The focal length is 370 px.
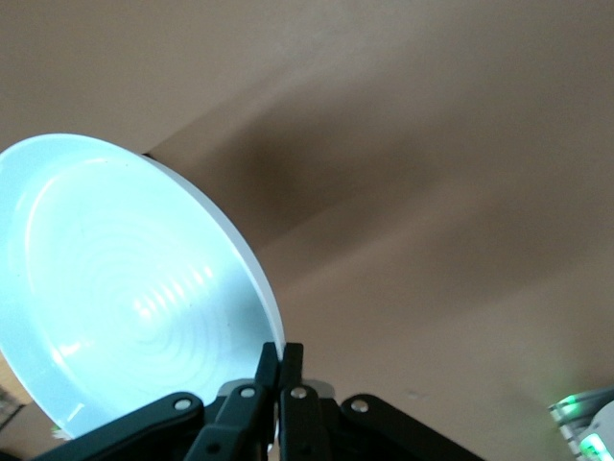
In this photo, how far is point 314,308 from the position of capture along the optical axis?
1.775 ft

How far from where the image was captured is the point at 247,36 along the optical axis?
1.322 ft

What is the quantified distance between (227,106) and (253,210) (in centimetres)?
13.3

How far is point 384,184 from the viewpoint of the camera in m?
0.45

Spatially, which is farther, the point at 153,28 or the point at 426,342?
the point at 426,342

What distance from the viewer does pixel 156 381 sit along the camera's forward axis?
19.7 centimetres

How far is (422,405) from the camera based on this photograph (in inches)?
22.90

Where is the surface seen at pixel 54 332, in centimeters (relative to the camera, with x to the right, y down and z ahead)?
(-14.2, 5.6, 20.5)

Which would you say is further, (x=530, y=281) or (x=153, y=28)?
(x=530, y=281)

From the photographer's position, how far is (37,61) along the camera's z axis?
17.60 inches

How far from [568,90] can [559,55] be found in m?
0.04

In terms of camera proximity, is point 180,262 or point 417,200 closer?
point 180,262

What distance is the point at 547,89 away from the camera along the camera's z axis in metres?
0.38

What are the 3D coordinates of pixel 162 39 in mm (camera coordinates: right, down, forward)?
(-166, -218, 417)

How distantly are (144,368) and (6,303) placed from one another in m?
0.08

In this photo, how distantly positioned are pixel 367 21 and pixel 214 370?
36.3cm

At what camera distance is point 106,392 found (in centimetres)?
20.7

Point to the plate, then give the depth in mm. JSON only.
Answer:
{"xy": [124, 297], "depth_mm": 187}
